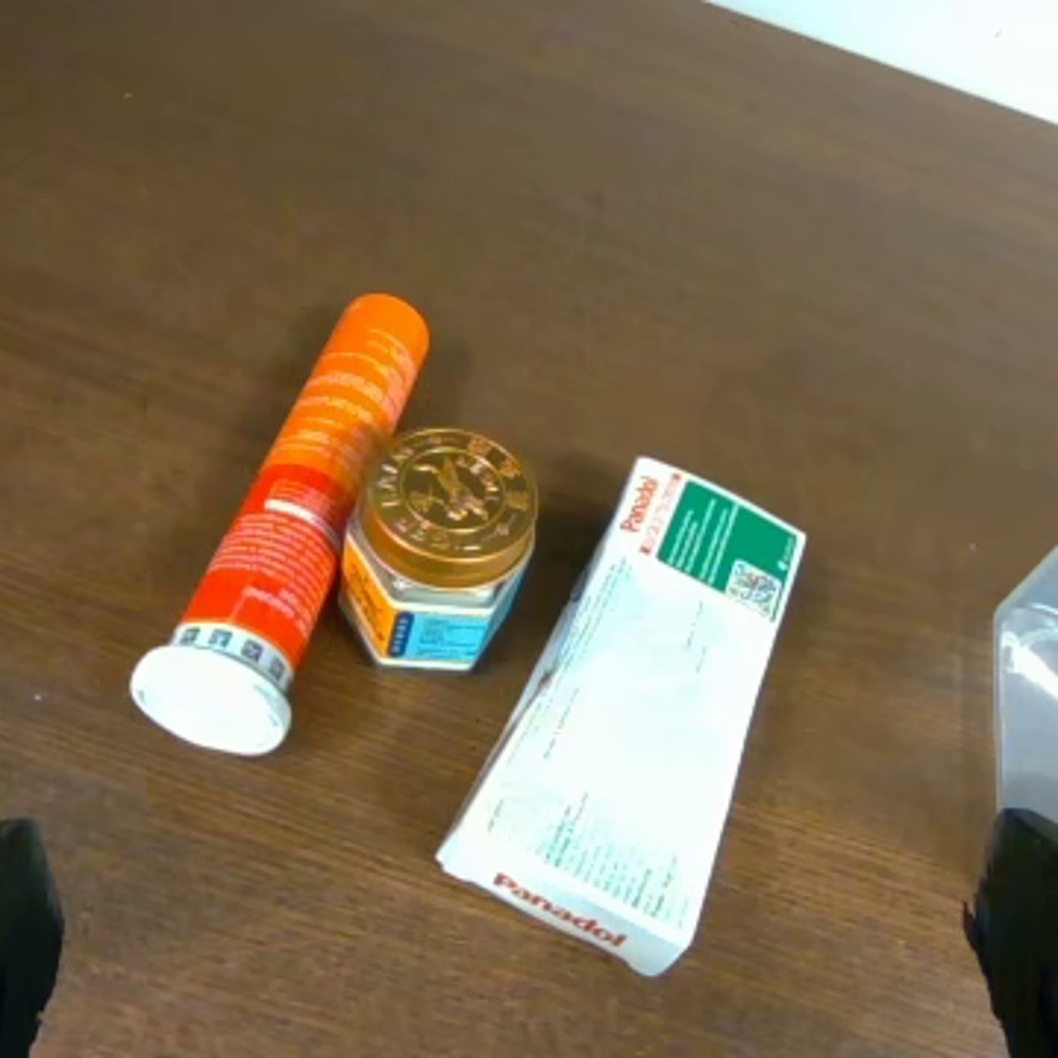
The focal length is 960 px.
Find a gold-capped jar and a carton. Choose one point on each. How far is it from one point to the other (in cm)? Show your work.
Gold-capped jar: at (442, 530), depth ≈ 20.4 cm
Carton: at (592, 821), depth ≈ 19.7 cm
Offset in the image plane ≈ 6.8 cm
Depth offset = 20.4 − 19.7 = 0.7 cm
Distance = √(offset in the image plane² + depth offset²) = √(6.8² + 0.7²) = 6.8 cm
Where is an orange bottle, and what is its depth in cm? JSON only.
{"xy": [213, 677], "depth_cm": 19.7}
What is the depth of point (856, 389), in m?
0.351
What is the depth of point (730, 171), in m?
0.428
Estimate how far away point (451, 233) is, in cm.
35.5
